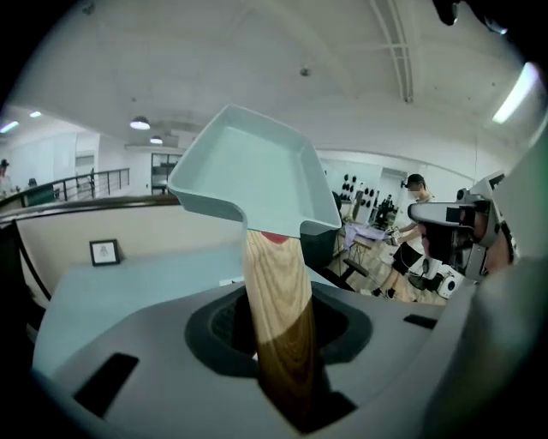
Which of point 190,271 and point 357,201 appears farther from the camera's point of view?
point 357,201

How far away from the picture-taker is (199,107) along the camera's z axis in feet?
10.392

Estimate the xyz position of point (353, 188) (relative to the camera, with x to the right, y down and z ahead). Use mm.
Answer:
(2868, -1114, 4325)

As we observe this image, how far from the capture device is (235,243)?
0.814m

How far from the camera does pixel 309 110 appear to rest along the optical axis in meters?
3.060

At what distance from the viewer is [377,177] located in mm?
3638

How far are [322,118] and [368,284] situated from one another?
391.0 cm

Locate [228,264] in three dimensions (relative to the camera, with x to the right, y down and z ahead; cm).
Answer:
(-23.7, 23.1, 60.5)

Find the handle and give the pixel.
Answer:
(279, 299)

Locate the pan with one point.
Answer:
(248, 163)

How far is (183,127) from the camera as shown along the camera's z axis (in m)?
4.168

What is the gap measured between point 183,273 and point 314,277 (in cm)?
61.3

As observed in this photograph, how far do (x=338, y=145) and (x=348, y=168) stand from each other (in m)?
1.974

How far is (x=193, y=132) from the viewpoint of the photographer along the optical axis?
4484mm

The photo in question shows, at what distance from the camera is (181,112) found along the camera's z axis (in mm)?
3255

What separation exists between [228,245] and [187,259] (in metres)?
0.259

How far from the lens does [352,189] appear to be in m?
4.351

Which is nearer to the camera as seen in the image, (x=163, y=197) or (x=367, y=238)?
(x=163, y=197)

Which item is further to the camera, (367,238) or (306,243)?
(367,238)
